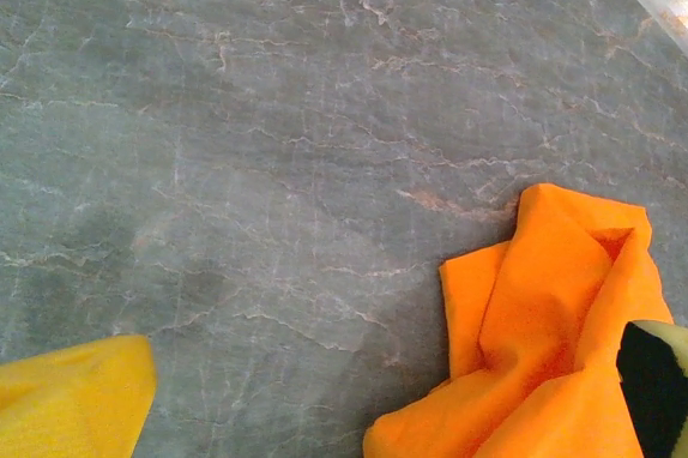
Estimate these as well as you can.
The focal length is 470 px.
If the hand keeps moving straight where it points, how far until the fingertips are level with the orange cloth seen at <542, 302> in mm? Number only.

153

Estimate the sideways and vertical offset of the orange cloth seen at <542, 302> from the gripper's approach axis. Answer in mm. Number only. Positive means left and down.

-96, 122

